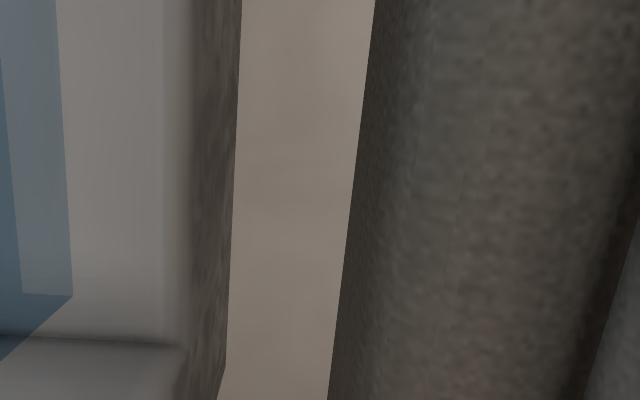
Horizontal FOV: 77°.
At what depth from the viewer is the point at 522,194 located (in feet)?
0.556

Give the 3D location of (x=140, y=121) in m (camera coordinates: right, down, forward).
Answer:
(-0.067, -0.029, 0.151)

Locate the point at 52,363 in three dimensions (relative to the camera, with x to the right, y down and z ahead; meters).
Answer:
(-0.103, 0.063, 0.156)

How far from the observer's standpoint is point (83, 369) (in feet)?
0.508

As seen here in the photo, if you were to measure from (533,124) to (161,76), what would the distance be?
14.5cm

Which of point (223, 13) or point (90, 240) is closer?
point (90, 240)

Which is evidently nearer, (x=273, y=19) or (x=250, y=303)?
(x=273, y=19)

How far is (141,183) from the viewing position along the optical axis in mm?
157

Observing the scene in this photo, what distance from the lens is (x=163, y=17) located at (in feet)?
0.469

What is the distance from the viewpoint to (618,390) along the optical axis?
0.153m

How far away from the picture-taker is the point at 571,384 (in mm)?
196

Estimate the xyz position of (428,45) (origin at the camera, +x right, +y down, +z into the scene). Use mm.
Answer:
(49, -69, 182)

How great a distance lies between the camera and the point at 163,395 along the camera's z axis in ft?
0.509

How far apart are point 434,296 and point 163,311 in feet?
0.403

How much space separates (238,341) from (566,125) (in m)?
0.825

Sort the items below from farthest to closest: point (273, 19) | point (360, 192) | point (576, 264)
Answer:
point (273, 19)
point (360, 192)
point (576, 264)

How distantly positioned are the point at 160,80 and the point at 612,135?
17.6 centimetres

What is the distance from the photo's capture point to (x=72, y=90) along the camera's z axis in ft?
0.482

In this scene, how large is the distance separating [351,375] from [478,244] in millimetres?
138

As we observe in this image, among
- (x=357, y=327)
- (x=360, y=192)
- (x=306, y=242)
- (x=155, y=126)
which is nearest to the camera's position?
(x=155, y=126)

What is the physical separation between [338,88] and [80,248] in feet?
2.082

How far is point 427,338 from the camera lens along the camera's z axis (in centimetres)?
19.8

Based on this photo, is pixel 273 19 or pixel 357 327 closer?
pixel 357 327
